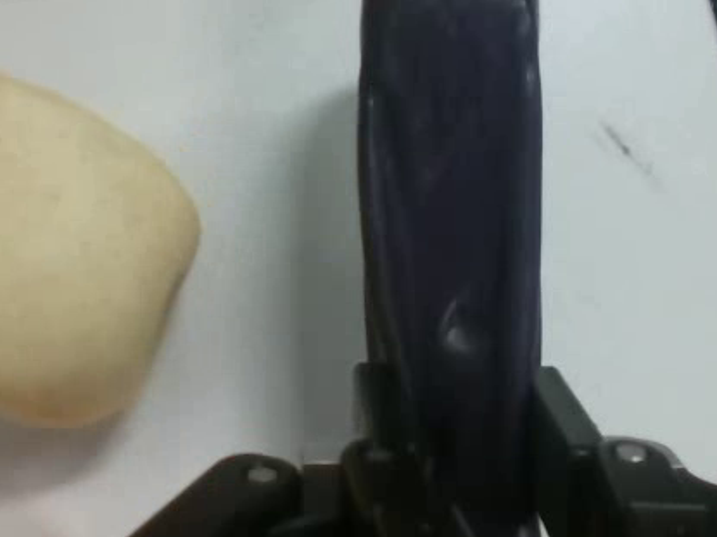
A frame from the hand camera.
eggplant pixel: [450, 235]
